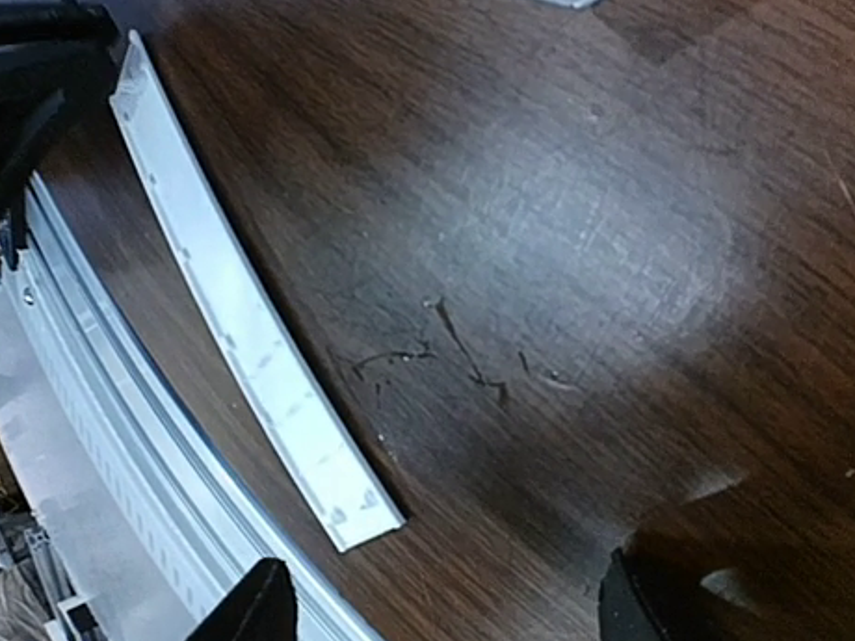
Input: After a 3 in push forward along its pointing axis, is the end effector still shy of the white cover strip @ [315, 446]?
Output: Nope
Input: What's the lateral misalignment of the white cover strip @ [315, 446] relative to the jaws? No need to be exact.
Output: Left 3 cm
